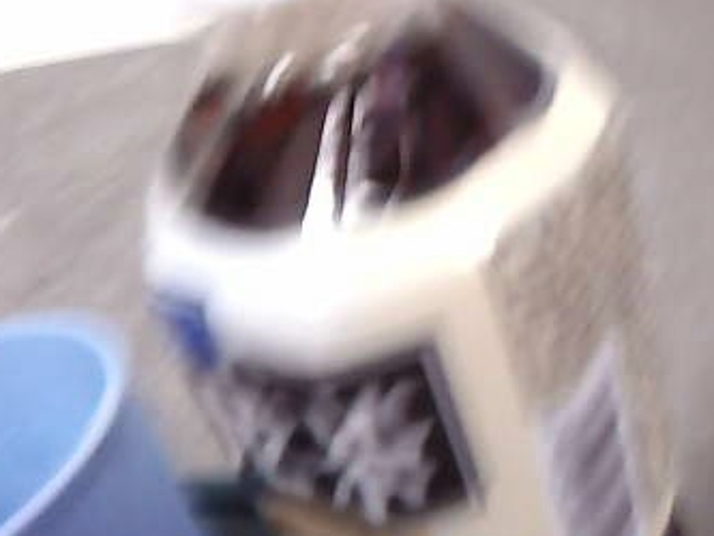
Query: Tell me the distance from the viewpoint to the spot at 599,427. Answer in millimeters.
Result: 126
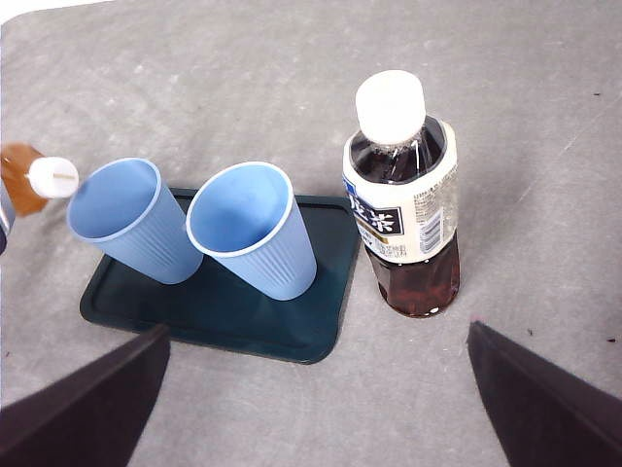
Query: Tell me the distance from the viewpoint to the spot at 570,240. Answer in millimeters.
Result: 354
